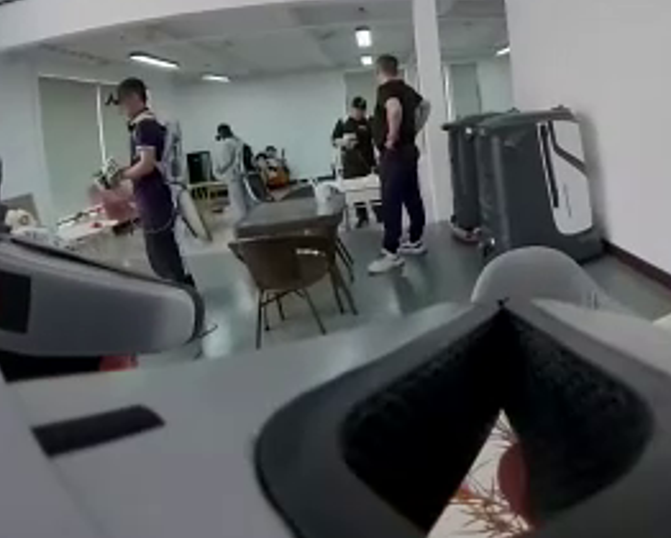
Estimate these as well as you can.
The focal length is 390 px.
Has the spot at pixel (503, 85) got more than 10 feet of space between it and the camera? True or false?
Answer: true
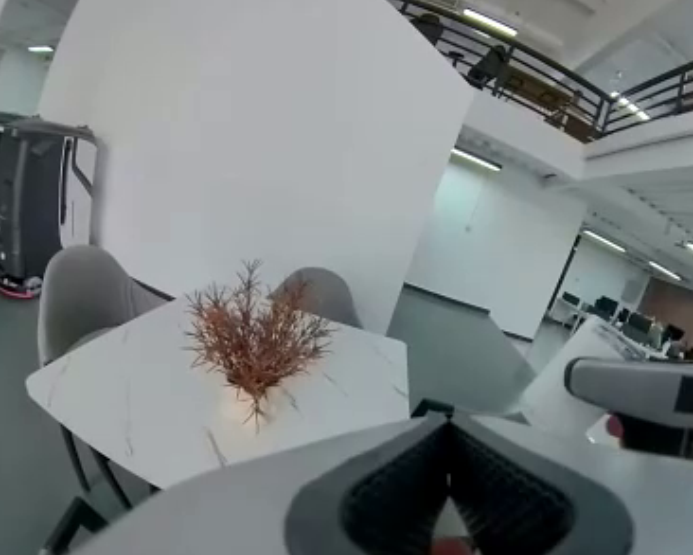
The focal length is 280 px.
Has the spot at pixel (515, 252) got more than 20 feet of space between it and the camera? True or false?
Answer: false
